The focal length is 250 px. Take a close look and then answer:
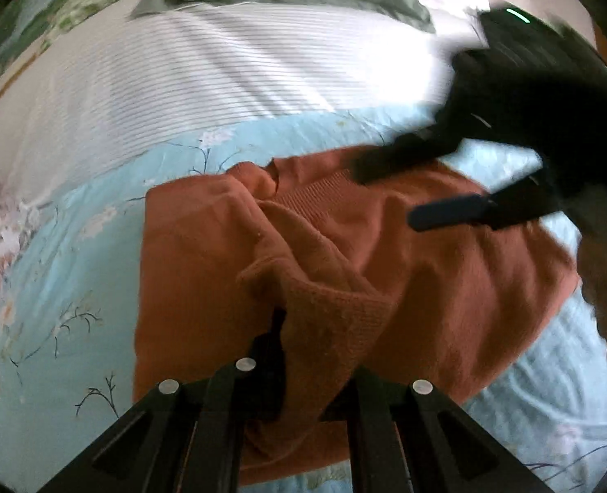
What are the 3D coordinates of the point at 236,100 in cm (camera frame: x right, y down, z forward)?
(-12.0, -26.9, 39.6)

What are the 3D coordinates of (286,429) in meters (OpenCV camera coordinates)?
(-0.006, 0.066, 0.073)

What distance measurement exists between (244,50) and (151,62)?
0.17 metres

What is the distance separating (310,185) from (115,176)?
370mm

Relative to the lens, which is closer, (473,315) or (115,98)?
(473,315)

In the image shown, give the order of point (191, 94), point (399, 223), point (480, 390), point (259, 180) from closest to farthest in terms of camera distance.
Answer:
point (480, 390)
point (399, 223)
point (259, 180)
point (191, 94)

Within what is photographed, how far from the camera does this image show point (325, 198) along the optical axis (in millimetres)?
242

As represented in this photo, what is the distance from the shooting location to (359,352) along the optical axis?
3.06 inches

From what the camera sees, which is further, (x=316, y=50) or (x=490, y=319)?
(x=316, y=50)

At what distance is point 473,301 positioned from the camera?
0.14 m

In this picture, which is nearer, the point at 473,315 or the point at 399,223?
the point at 473,315

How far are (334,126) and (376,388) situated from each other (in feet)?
1.34

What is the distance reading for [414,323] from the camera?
139 millimetres

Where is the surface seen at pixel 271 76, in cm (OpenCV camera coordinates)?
(-5.7, -31.3, 38.5)

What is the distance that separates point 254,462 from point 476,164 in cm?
39.9

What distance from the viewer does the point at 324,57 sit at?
0.39 meters

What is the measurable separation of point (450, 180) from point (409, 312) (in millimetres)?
179

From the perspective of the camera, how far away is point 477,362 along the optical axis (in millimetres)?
119

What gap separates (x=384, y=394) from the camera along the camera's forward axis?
0.219ft

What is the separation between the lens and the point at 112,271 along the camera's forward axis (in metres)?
0.23

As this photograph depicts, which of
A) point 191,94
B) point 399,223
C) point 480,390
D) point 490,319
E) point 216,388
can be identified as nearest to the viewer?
point 216,388

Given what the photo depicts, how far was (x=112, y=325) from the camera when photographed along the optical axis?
181mm

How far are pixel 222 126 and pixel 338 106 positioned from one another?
233 mm
